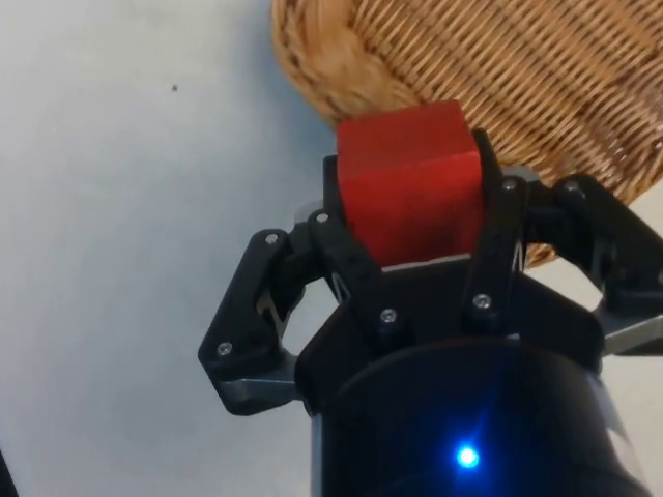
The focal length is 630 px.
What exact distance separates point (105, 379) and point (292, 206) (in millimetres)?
189

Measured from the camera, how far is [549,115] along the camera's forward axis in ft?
1.096

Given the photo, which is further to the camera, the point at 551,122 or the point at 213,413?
the point at 213,413

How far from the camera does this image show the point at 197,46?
13.50 inches

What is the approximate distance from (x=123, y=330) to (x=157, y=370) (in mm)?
38

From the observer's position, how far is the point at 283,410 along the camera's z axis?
0.461 meters

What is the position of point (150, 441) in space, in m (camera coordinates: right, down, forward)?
(-0.137, 0.136, 0.474)

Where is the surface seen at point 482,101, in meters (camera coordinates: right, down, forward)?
(0.078, -0.083, 0.332)

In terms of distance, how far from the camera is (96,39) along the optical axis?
341mm

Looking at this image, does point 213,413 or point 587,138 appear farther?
point 213,413

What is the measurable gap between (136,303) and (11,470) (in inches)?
7.52

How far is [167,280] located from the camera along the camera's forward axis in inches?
16.15

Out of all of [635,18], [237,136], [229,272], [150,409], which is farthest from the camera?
[150,409]

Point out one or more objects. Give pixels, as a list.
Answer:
- cube (409,178)

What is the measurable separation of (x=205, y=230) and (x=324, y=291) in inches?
3.40

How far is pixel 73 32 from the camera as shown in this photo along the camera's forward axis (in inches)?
13.38

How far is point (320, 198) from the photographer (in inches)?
15.12

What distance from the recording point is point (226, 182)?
0.379 metres
